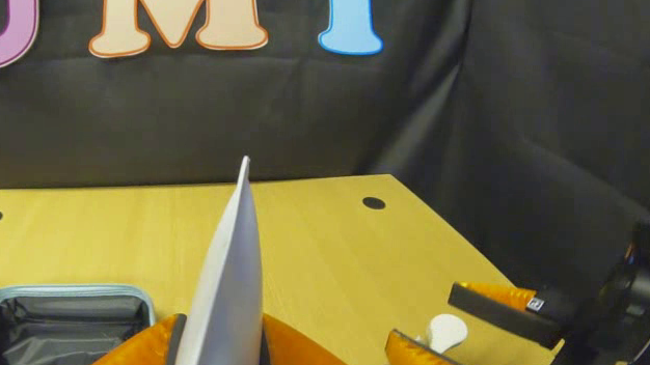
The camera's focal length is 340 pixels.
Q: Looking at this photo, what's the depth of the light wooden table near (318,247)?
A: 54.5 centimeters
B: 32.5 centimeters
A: A
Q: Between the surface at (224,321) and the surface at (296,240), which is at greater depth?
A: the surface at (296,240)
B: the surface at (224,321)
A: A
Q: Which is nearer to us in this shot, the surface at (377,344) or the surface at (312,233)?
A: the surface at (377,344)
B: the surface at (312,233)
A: A
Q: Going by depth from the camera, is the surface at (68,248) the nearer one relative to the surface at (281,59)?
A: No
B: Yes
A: B
